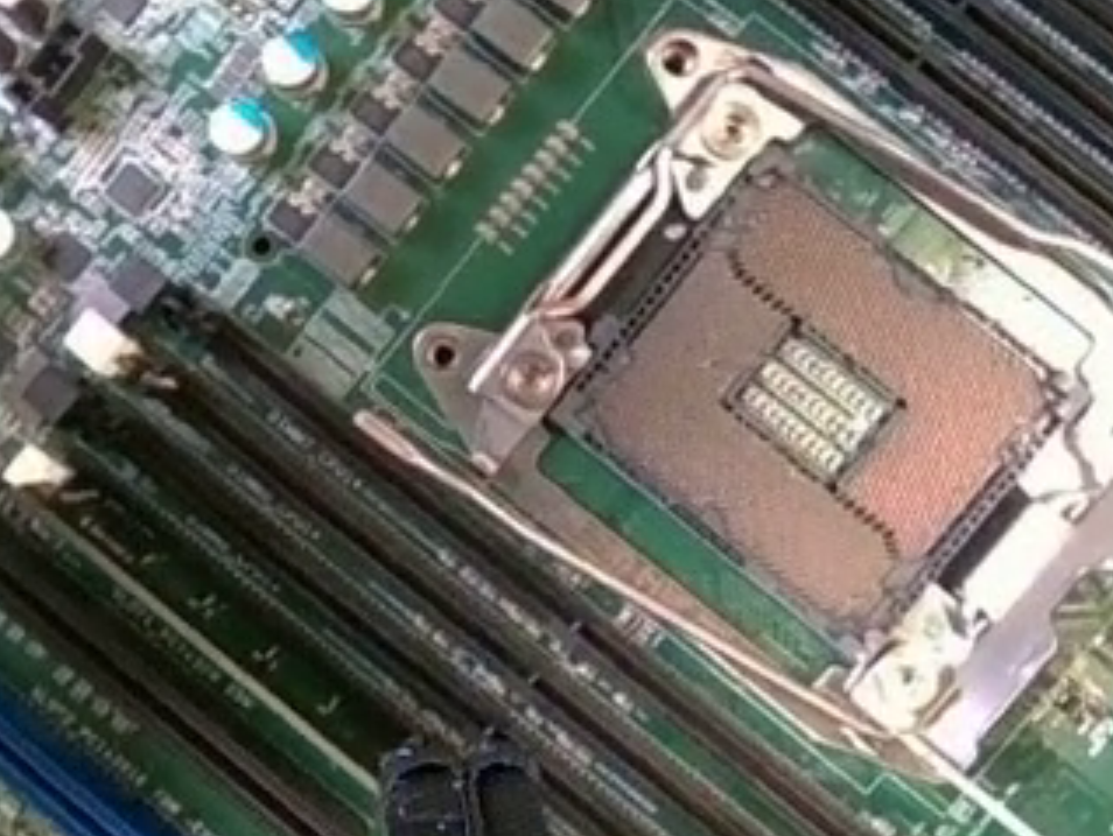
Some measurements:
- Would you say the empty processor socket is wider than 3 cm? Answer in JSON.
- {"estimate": true}
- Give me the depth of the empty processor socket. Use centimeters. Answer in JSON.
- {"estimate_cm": 20.2}
